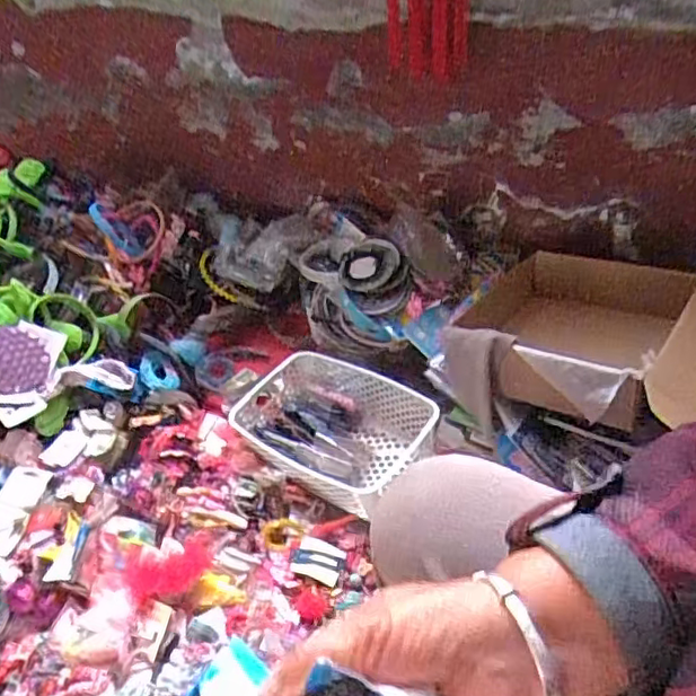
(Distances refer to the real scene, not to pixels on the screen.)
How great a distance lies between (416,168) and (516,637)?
1.143 metres

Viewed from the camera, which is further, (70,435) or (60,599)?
(70,435)

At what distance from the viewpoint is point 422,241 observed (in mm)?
1177

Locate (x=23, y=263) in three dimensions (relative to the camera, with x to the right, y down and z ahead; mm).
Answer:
(-582, -152, 1204)

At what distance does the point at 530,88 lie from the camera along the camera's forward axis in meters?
1.146

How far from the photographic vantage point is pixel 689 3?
988 millimetres

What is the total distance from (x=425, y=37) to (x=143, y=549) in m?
1.004

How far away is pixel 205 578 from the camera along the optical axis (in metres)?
0.864

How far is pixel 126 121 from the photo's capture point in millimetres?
1620

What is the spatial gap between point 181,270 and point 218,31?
1.588ft

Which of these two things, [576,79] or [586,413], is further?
[576,79]

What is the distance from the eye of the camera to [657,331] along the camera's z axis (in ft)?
3.691

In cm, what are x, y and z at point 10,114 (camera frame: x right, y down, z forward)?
(-85.3, -59.1, 170.1)

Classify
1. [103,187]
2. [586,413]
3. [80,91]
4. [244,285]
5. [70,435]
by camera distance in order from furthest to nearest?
[103,187] → [80,91] → [244,285] → [70,435] → [586,413]

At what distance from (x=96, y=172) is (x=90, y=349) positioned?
823 millimetres

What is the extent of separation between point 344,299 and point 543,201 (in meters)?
0.464

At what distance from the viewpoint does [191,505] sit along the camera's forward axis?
0.962 m

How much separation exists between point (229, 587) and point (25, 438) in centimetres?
42.1

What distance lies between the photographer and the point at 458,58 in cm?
115.6

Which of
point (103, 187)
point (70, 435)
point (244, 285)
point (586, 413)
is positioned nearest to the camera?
point (586, 413)

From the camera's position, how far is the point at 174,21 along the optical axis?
1.356 metres

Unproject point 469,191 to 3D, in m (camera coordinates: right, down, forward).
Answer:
(0.247, -0.318, 1.343)

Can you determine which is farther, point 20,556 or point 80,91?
point 80,91
